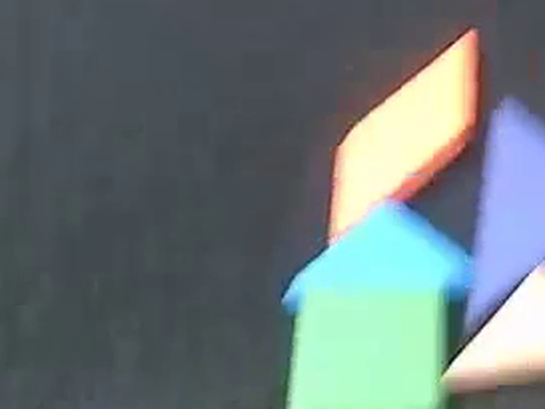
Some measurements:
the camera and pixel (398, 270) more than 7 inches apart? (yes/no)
Yes
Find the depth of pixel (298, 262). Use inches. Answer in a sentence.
In this image, the depth of pixel (298, 262) is roughly 9.5 inches.
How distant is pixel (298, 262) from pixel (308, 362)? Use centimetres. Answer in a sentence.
Between pixel (308, 362) and pixel (298, 262), the distance is 3.5 centimetres.
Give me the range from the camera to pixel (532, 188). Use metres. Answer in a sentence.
Pixel (532, 188) has a depth from the camera of 0.233 metres.
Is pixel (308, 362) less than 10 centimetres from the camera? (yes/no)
No
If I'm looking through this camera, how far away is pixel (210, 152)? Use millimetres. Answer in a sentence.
The z-distance from the camera to pixel (210, 152) is 270 millimetres.
